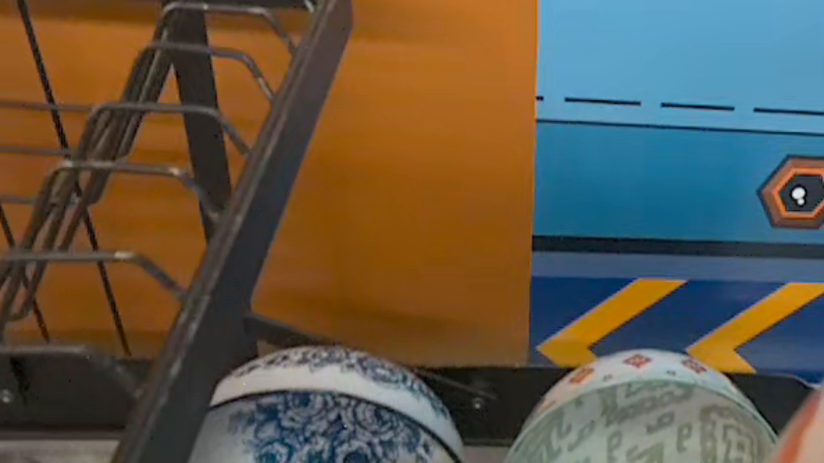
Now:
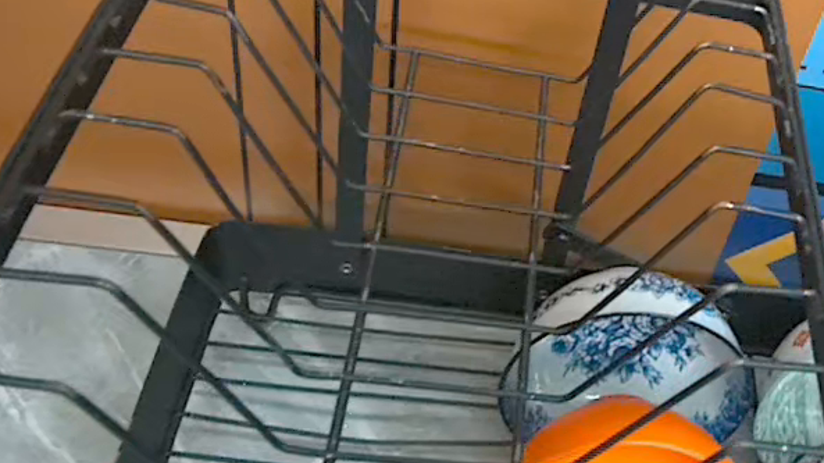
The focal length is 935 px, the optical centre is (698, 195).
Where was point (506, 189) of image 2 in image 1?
hidden
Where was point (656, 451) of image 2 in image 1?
out of view
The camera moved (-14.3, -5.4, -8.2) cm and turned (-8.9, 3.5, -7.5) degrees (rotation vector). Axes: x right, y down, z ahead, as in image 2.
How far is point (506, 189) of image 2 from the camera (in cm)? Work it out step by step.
Same point in image 1: hidden, so can't triangulate
Depth ≈ 53.7 cm
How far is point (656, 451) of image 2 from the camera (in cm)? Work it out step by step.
Same point in image 1: out of view, so can't triangulate
Depth ≈ 38.5 cm
